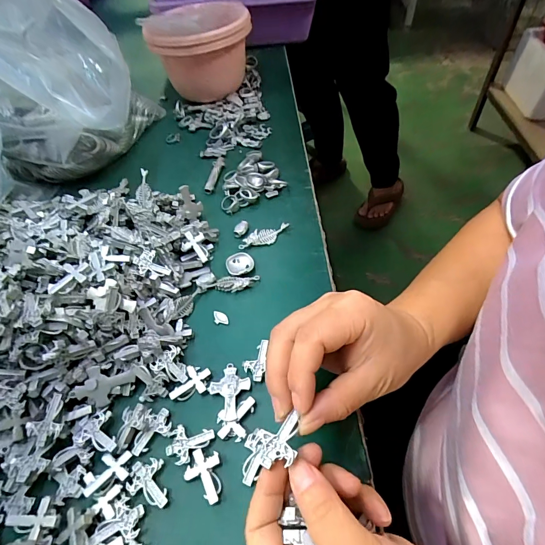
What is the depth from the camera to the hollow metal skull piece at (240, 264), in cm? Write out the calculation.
Opposite edges: (225, 264), (254, 264)
Actual size across the line of sight ≈ 2.9 cm
Size in pixels = 254 − 225 = 29 px
Focal length ≈ 350 px
Distance from the camera = focal length × actual size / size in pixels = 350 × 2.9 / 29 = 35.0 cm
